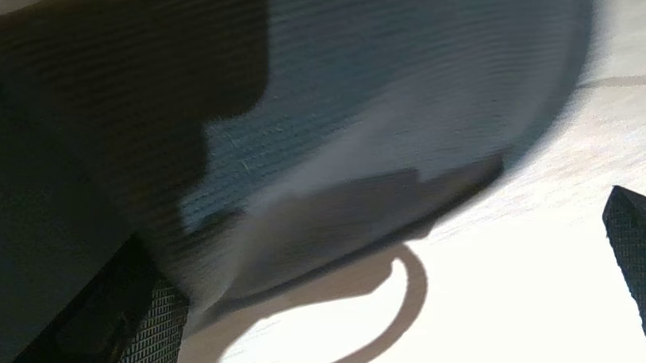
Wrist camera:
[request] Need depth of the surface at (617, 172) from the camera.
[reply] About 180 mm
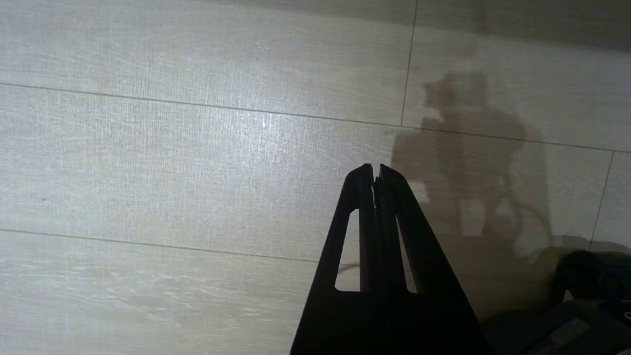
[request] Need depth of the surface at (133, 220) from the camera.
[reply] About 534 mm
